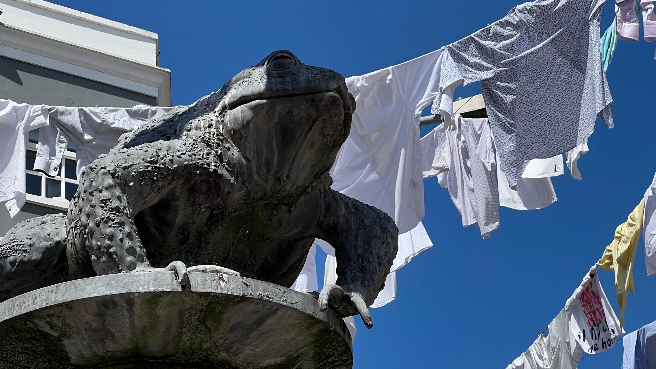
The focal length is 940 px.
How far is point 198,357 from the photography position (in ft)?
11.1

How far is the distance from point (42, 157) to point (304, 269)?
2.68 m

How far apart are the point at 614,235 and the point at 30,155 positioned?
24.9ft

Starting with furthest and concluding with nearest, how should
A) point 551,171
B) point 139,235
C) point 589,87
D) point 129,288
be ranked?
point 551,171, point 589,87, point 139,235, point 129,288

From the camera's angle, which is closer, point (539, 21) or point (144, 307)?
point (144, 307)

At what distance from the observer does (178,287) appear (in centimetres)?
302

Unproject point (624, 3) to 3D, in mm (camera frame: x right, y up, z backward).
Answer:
(2489, 1517, -7816)

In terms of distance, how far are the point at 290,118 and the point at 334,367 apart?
1.00 meters

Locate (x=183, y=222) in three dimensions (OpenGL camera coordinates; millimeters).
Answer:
(-563, -149, -3655)

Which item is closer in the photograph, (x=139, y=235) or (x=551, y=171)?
(x=139, y=235)

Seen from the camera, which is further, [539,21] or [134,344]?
[539,21]

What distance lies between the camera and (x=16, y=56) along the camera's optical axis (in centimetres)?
1403

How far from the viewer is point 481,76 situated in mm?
8135

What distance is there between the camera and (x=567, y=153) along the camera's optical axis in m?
9.11

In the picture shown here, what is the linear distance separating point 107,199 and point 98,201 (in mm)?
36

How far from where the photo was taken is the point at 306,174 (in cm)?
365

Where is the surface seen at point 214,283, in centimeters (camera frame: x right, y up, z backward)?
(-37, -32, -306)

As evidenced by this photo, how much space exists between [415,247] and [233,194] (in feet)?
16.8

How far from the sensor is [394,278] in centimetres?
854

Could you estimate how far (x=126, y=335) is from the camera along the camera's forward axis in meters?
3.21

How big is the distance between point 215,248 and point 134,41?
11666mm

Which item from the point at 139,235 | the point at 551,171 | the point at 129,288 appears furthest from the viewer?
the point at 551,171

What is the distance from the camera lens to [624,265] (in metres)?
9.32
